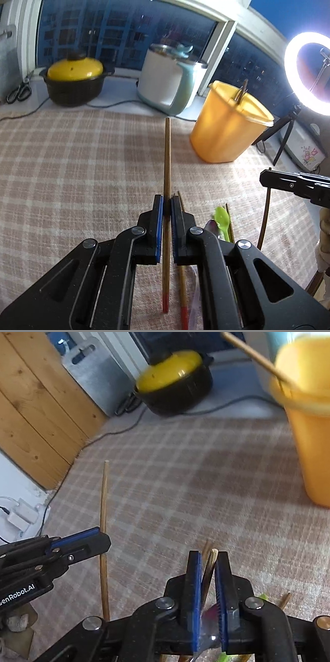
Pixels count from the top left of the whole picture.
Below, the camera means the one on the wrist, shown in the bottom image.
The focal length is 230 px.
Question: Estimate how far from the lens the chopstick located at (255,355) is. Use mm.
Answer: approximately 113 mm

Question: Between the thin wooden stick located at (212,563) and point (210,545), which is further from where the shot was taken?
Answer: point (210,545)

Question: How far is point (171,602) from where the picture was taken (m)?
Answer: approximately 0.079 m

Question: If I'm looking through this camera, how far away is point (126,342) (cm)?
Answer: approximately 59.2 cm

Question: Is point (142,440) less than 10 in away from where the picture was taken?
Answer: no

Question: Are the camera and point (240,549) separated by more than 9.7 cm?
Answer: yes

